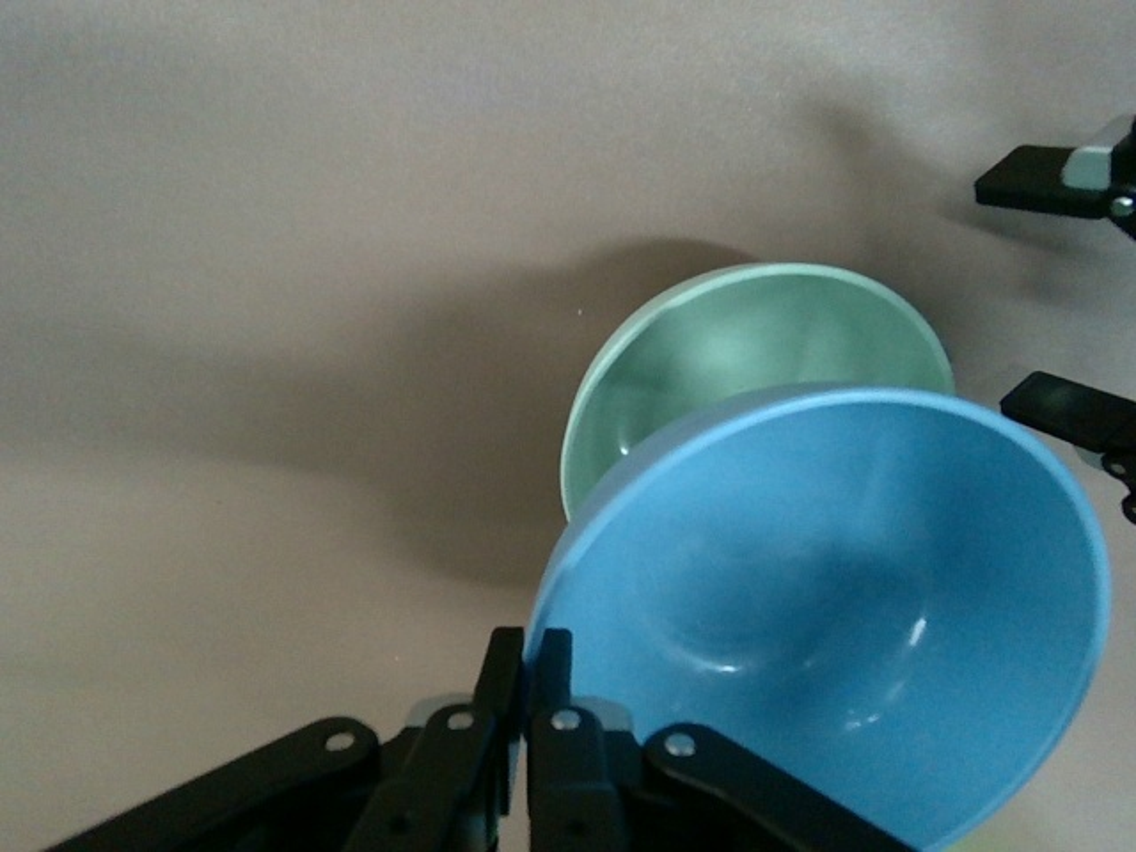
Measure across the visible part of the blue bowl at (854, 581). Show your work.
Actual size: about 11.9 cm
Edges: (597, 489), (1089, 682)
Size in the image = sqrt((1089 - 597)^2 + (682 - 489)^2) = 529 px
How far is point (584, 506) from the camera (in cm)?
14.8
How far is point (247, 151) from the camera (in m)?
0.22
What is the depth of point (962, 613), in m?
0.18
